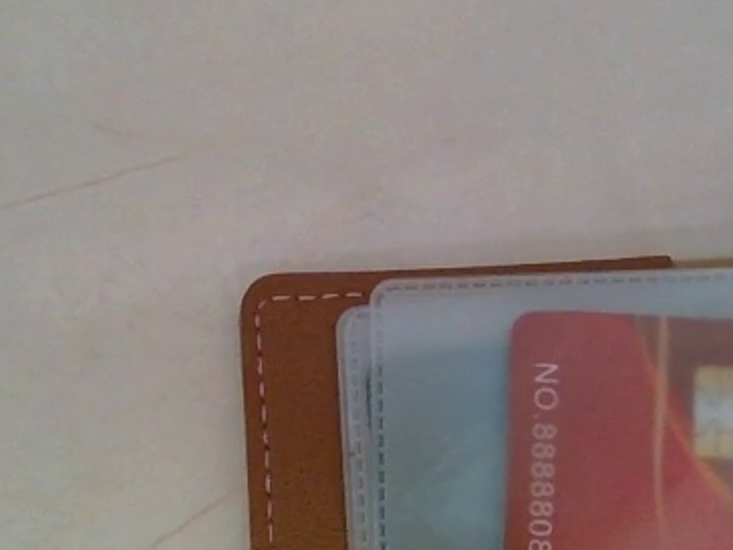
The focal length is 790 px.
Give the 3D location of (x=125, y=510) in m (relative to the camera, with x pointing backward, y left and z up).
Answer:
(-0.100, 0.031, -0.030)

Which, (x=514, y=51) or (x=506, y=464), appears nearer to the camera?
(x=506, y=464)

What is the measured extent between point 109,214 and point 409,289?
0.041 m

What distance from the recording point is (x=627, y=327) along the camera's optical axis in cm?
9.3

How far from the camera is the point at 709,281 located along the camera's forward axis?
95mm

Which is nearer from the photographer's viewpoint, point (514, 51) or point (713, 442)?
point (713, 442)

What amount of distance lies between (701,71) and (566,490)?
2.47 inches

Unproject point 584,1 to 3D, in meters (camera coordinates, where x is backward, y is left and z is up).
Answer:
(-0.113, -0.031, 0.038)

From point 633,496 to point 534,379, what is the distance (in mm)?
18

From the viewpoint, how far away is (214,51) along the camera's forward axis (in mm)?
110

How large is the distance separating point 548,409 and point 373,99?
0.048 m

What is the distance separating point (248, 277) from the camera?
0.105 meters

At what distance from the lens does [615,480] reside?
0.090m

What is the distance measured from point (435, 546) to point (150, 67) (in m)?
0.073

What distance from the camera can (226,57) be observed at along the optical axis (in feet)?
0.360

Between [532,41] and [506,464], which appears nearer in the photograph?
[506,464]

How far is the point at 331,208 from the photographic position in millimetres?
107

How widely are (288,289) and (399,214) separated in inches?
0.71

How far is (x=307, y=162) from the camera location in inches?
4.25

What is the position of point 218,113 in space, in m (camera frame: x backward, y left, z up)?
(-0.108, 0.020, 0.021)

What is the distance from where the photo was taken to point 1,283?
0.104 m
